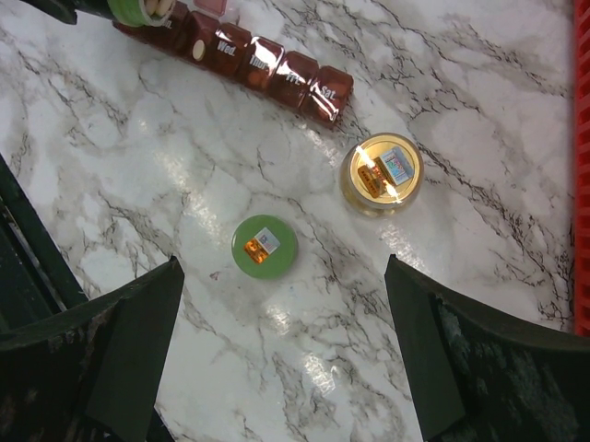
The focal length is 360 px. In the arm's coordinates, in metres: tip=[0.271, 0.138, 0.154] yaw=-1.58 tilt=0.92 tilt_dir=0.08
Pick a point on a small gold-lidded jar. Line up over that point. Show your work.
Small gold-lidded jar: at (382, 170)
Where the gripper would land: (310, 254)
Gap right in the picture ≈ 0.047 m
Gap up in the picture ≈ 0.047 m
Picture right, in the arm's axes = (cos(yaw), sin(yaw)) = (cos(-1.58), sin(-1.58)) = (-0.009, -1.000)
Picture up, in the arm's axes = (-sin(yaw), cos(yaw)) = (1.000, -0.009)
Move = gap right × picture right + gap up × picture up = 0.047 × (-0.009, -1.000) + 0.047 × (1.000, -0.009) = (0.047, -0.047) m
New position = tip + move = (0.271, 0.138) + (0.047, -0.047) = (0.318, 0.091) m
Distance to move = √(0.047² + (-0.047)²) = 0.066 m
Lined up before the move (within 0.02 m)? 0.066 ≥ 0.02, so no
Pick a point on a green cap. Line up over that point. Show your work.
Green cap: at (263, 243)
Where the gripper would land: (310, 254)
Gap right in the picture ≈ -0.034 m
Gap up in the picture ≈ 0.010 m
Picture right, in the arm's axes = (cos(yaw), sin(yaw)) = (cos(-1.58), sin(-1.58)) = (-0.009, -1.000)
Picture up, in the arm's axes = (-sin(yaw), cos(yaw)) = (1.000, -0.009)
Move = gap right × picture right + gap up × picture up = -0.034 × (-0.009, -1.000) + 0.010 × (1.000, -0.009) = (0.010, 0.034) m
New position = tip + move = (0.271, 0.138) + (0.010, 0.034) = (0.281, 0.172) m
Distance to move = √(0.010² + 0.034²) = 0.035 m
Lined up before the move (within 0.02 m)? 0.035 ≥ 0.02, so no
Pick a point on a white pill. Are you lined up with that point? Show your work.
White pill: at (199, 45)
Where the gripper would land: (310, 254)
Gap right in the picture ≈ -0.086 m
Gap up in the picture ≈ 0.169 m
Picture right, in the arm's axes = (cos(yaw), sin(yaw)) = (cos(-1.58), sin(-1.58)) = (-0.009, -1.000)
Picture up, in the arm's axes = (-sin(yaw), cos(yaw)) = (1.000, -0.009)
Move = gap right × picture right + gap up × picture up = -0.086 × (-0.009, -1.000) + 0.169 × (1.000, -0.009) = (0.170, 0.084) m
New position = tip + move = (0.271, 0.138) + (0.170, 0.084) = (0.441, 0.222) m
Distance to move = √(0.170² + 0.084²) = 0.190 m
Lined up (within 0.02 m)? 0.190 ≥ 0.02, so no
